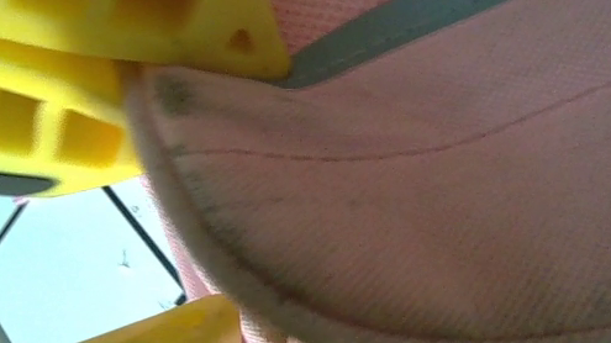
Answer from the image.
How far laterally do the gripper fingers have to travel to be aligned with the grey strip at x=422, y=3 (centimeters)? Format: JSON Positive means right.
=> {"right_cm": 1.9}
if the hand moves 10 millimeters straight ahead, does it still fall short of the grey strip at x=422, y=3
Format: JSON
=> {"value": true}
